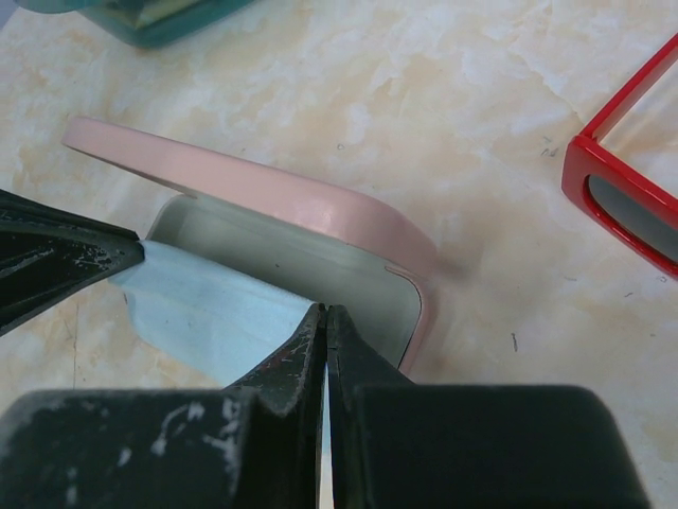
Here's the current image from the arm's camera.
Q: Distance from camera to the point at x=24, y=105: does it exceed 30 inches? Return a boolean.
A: False
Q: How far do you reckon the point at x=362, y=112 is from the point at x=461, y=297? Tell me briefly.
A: Best guess: 4.4 inches.
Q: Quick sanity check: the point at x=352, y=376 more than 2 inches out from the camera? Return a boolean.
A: True
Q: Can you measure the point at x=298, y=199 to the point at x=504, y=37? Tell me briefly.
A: That's roughly 6.2 inches.
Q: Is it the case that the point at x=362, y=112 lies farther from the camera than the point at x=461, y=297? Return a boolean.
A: True
